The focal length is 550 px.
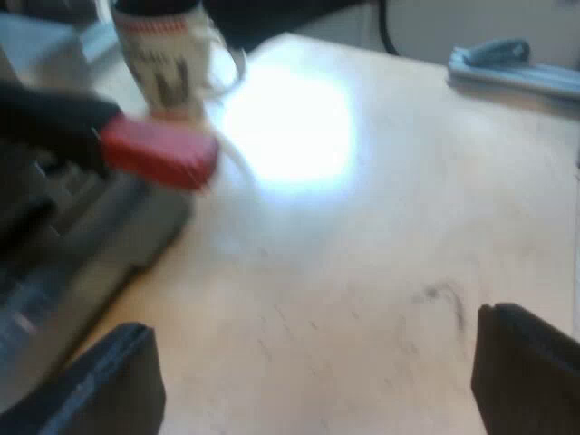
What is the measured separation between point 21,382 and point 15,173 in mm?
142

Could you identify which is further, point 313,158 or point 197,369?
point 313,158

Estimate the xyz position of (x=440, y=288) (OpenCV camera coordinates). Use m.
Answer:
(0.096, 0.039, 0.370)

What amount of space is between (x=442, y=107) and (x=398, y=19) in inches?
36.33

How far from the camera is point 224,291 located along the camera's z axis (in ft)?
1.20

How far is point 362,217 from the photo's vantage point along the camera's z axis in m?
0.42

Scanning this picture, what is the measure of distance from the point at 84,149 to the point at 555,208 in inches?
13.72

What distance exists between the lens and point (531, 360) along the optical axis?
0.09m

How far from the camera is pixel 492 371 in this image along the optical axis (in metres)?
0.11

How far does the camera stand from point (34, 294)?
294 mm

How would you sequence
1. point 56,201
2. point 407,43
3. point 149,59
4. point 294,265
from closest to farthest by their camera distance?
point 56,201 < point 294,265 < point 149,59 < point 407,43

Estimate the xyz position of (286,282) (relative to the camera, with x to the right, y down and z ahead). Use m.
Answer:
(-0.007, 0.035, 0.373)

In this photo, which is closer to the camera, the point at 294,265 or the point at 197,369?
the point at 197,369

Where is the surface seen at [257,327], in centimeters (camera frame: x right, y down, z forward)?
(-2.5, 6.1, 34.6)

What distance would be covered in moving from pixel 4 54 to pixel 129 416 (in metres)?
0.38

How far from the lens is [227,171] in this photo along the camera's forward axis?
45.9cm

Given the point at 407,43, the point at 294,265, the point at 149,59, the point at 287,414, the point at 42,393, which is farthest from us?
the point at 407,43

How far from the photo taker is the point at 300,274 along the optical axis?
379 mm

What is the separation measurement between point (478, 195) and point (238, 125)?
221mm

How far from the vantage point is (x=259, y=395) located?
0.31 meters

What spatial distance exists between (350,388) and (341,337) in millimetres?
35

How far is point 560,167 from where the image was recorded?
467 mm

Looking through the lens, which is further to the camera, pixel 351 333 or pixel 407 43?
pixel 407 43
